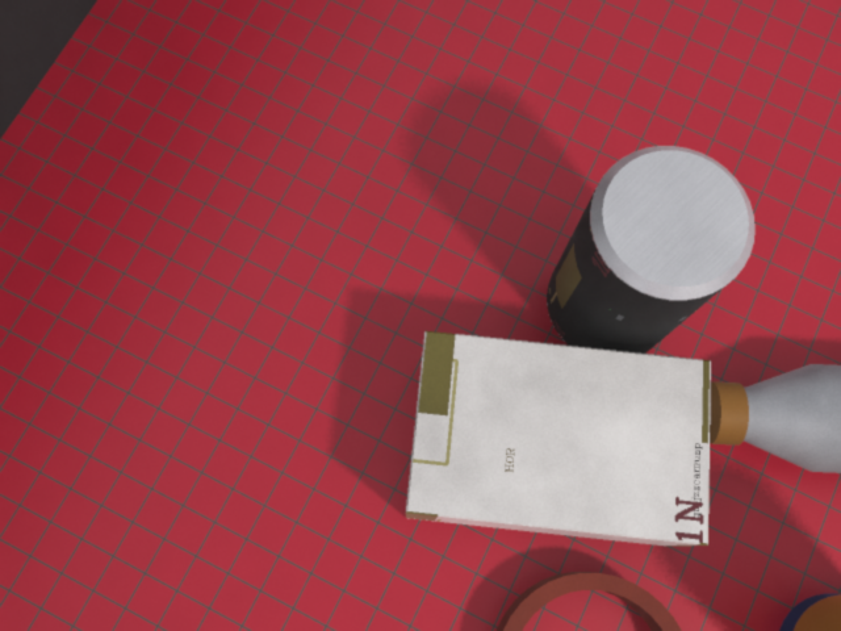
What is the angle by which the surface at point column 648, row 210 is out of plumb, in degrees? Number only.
90

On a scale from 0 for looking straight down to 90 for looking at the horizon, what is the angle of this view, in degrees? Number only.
15

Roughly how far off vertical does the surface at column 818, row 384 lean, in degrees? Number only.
52

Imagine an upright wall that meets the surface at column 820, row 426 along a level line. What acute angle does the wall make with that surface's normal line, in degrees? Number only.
29

